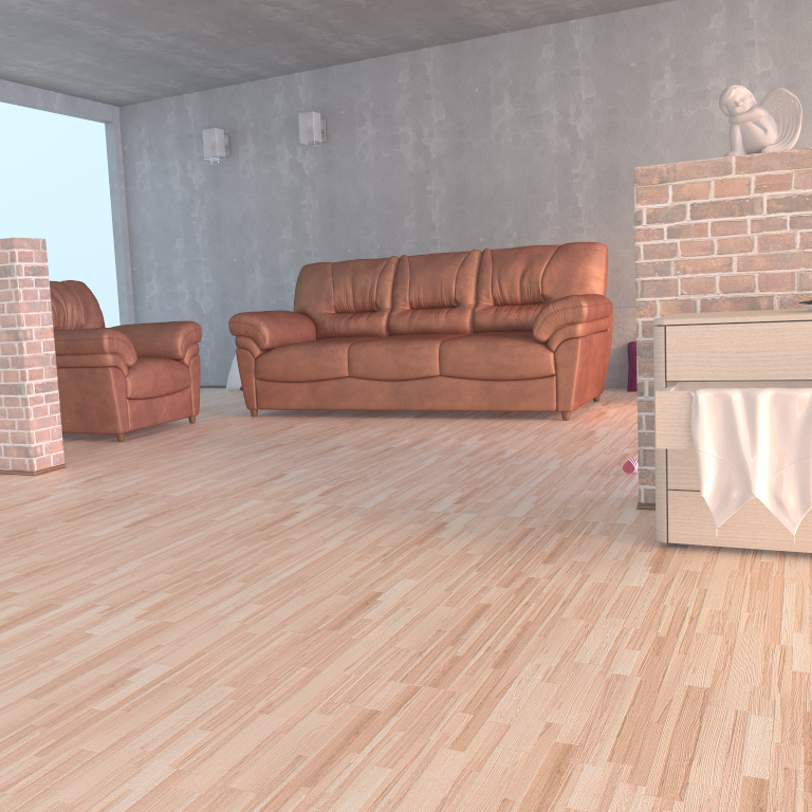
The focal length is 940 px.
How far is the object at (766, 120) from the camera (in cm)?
274.8
